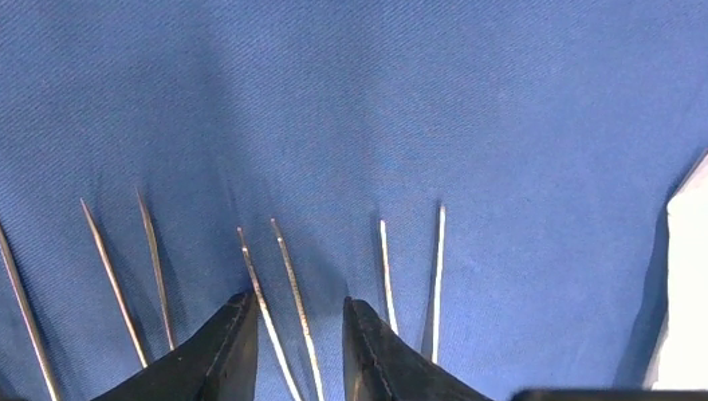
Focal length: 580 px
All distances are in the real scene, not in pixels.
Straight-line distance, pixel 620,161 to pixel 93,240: 13 cm.
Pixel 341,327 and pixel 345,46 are 7 cm apart.
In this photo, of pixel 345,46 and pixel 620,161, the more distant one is pixel 620,161.
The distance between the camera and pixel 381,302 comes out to 16 cm.
